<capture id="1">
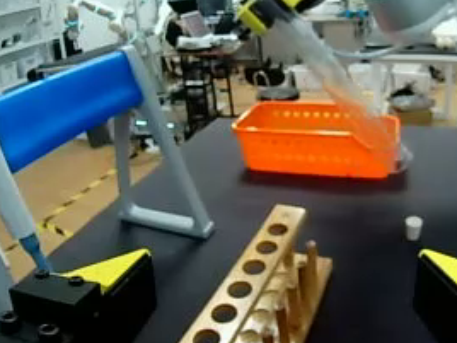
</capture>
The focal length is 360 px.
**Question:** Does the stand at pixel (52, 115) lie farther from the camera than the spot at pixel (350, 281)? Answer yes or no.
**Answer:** No.

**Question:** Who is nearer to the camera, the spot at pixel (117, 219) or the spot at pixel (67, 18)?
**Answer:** The spot at pixel (117, 219).

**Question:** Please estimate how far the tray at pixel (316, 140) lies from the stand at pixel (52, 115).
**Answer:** Roughly 16.3 in.

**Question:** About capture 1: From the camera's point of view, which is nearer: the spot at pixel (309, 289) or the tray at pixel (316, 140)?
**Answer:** The spot at pixel (309, 289).

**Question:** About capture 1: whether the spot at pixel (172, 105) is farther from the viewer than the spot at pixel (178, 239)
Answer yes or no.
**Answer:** Yes.

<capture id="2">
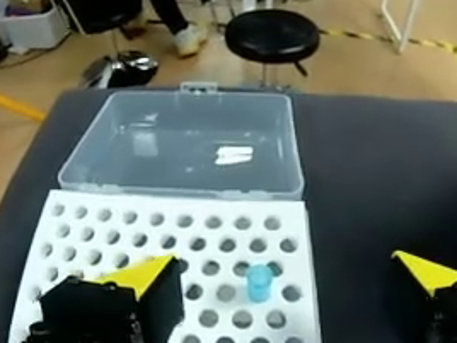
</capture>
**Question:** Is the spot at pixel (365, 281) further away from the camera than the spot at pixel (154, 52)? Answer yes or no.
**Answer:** No.

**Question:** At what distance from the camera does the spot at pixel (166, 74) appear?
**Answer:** Roughly 63.1 in.

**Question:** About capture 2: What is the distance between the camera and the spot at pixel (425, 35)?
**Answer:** Roughly 70.4 in.

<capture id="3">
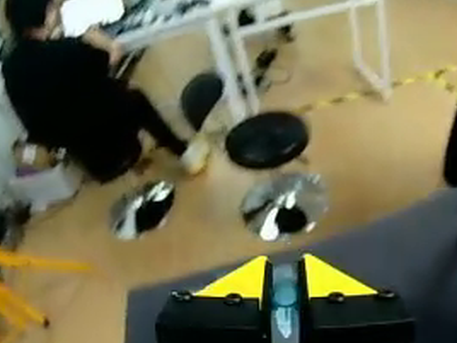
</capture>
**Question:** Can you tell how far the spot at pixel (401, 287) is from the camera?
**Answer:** Roughly 13.6 in.

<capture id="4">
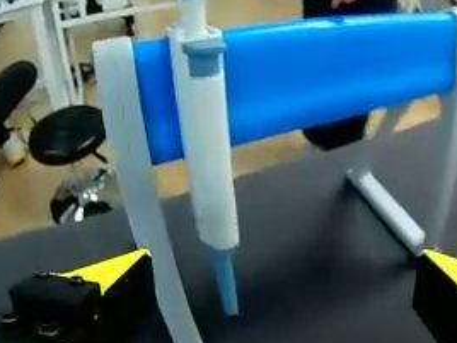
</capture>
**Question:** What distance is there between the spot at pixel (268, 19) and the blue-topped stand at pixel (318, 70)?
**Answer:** Roughly 118.6 in.

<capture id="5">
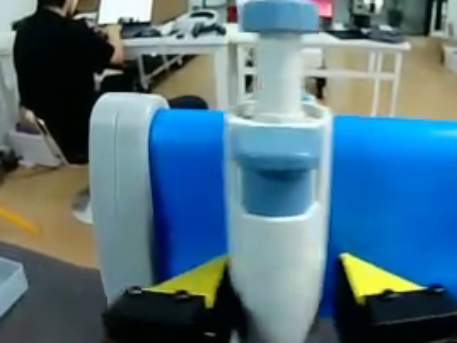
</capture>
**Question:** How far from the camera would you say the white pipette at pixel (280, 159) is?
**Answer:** Roughly 3.0 in.

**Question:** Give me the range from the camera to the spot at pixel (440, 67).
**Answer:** Roughly 133.4 in.

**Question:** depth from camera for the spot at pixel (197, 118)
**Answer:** Roughly 4.3 in.

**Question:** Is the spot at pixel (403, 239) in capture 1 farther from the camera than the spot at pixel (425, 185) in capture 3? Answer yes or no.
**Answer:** No.

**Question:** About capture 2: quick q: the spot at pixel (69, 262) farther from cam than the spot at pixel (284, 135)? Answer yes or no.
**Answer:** No.

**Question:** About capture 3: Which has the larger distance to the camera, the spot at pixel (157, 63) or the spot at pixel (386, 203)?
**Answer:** The spot at pixel (157, 63).

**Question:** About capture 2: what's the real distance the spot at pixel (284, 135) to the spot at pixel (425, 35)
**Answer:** Roughly 80.9 in.

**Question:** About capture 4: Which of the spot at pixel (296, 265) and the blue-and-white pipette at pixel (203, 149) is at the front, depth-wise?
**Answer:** The blue-and-white pipette at pixel (203, 149).

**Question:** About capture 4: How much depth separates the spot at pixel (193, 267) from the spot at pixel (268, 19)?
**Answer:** Roughly 100.5 in.

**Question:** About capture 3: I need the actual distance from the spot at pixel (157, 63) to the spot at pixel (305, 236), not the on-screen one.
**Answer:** Roughly 97.8 in.

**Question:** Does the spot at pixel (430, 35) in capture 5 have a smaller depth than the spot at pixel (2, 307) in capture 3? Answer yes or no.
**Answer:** No.

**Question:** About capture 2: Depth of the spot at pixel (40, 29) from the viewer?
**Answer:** Roughly 64.7 in.

